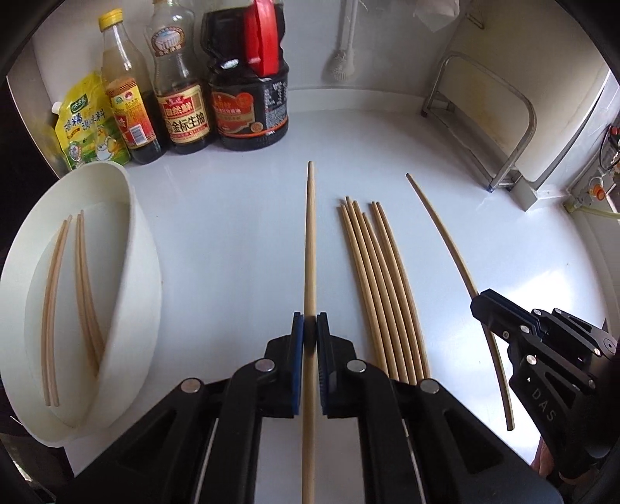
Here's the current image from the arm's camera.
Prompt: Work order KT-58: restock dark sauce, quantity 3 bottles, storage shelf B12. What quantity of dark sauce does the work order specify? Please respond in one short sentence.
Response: The work order specifies 3 bottles of dark sauce.

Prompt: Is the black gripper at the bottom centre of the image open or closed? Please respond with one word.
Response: Closed

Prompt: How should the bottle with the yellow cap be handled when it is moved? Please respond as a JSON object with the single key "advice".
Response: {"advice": "Hold the bottle firmly around its body, keep it upright, and set it down gently to avoid spilling its contents."}

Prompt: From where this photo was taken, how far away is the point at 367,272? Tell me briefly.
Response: Close to 21.0 cm.

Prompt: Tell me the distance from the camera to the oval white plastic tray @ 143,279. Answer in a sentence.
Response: The oval white plastic tray @ 143,279 sits about 13.8 cm away.

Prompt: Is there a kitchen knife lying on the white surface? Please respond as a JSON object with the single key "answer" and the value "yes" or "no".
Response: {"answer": "no"}

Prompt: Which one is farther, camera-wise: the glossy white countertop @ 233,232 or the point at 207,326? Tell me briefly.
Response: Farther: the glossy white countertop @ 233,232

